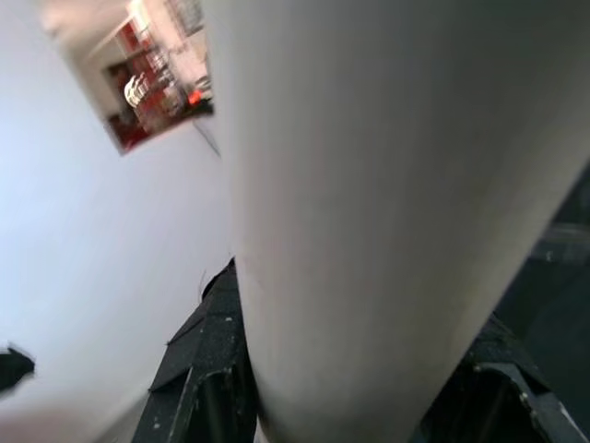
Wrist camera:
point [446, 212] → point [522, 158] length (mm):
11
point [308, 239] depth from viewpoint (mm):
51
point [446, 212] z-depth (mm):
46
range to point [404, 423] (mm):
64
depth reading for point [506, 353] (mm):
65
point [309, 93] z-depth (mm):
42
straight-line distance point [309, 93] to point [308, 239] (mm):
19
